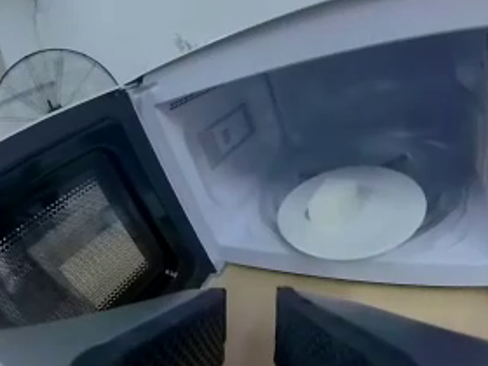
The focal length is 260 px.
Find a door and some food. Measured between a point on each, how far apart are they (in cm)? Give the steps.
Door: pixel (25, 236), depth ≈ 16.2 cm
Food: pixel (349, 211), depth ≈ 25.4 cm
Difference in the image plane ≈ 27.3 cm
Depth difference = 25.4 − 16.2 = 9.2 cm
Distance = √(difference in the image plane² + depth difference²) = √(27.3² + 9.2²) = 28.8 cm
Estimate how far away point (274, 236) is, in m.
0.29
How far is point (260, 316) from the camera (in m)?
0.24
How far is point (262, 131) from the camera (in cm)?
46.3
